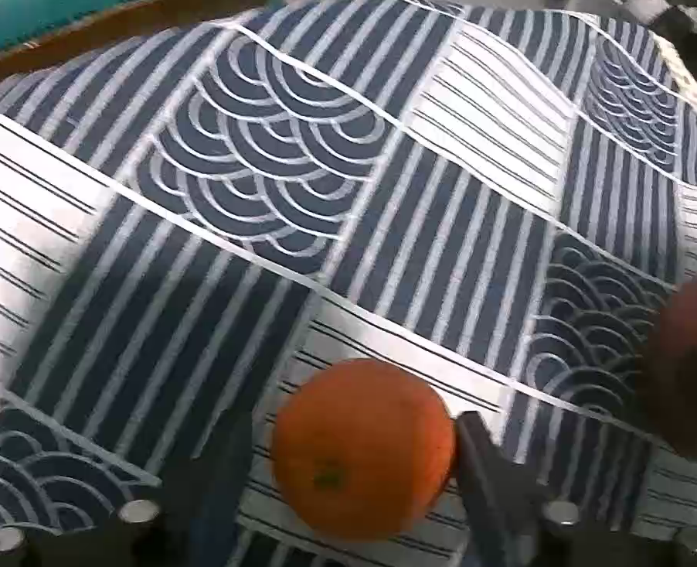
Query: How far is pixel x=658, y=405 from me, looking through this camera? Use m. Number only.
Result: 0.133
Query: Tell me the distance between pixel x=494, y=215 and pixel x=51, y=529. Use m. Number only.
Result: 0.185
Query: Work out which of pixel x=520, y=199 and pixel x=19, y=462 is closer to the camera.
Result: pixel x=19, y=462
Query: Along the viewing direction, how far away is pixel x=582, y=384? Use m. Number only.
Result: 0.157
Query: Looking at this photo, what's the depth of pixel x=509, y=333? Use m. Number only.
Result: 0.160
Query: So how far is pixel x=582, y=384 from pixel x=520, y=199? Use m. Number only.
Result: 0.077
Query: Kindly provide the distance between pixel x=658, y=405 and pixel x=19, y=462. Use m. Number only.
Result: 0.202
